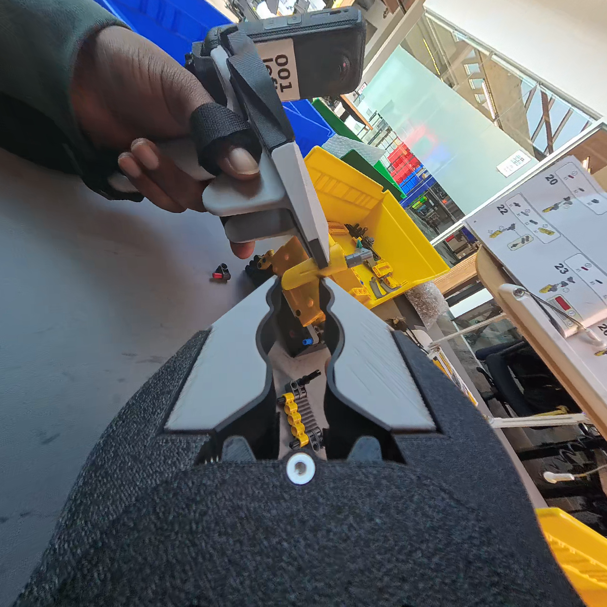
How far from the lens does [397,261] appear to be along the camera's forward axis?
0.54m

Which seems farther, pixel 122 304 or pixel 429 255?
pixel 429 255

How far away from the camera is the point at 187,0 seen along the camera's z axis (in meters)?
0.34

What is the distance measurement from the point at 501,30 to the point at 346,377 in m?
5.71

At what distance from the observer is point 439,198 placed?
445.9 cm

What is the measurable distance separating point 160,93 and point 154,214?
10.3cm

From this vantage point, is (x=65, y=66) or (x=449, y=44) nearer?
(x=65, y=66)

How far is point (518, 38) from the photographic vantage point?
10.913ft

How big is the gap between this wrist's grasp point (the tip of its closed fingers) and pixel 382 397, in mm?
94

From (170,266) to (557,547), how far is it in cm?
39.7

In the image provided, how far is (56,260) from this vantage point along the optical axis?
155 mm

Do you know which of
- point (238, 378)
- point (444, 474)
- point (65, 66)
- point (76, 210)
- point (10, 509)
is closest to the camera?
point (444, 474)

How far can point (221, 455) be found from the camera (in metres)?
0.07

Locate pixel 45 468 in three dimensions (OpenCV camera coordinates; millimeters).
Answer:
(-110, 71, 109)

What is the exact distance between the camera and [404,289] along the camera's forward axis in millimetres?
292

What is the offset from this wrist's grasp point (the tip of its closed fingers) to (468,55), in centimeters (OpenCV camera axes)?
(262.9, -394.0, 390.8)

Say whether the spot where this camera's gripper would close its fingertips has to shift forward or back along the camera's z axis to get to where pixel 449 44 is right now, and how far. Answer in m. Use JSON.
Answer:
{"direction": "forward", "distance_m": 4.098}

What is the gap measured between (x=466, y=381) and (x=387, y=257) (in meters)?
0.30

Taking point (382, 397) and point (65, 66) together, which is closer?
point (382, 397)

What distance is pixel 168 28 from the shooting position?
0.34 metres

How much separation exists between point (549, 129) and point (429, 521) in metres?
5.35

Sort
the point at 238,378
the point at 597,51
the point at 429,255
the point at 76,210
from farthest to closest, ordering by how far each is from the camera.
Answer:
1. the point at 597,51
2. the point at 429,255
3. the point at 76,210
4. the point at 238,378

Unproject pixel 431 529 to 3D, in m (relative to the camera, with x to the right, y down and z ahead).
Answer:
(0.022, 0.039, 0.044)

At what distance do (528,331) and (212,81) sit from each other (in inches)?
15.88

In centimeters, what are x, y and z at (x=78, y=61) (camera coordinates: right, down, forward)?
(-12.6, -13.6, 14.3)

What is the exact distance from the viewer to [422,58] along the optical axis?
453.0 centimetres

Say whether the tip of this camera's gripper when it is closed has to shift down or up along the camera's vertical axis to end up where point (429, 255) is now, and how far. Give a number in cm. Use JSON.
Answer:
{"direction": "up", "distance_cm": 8.2}
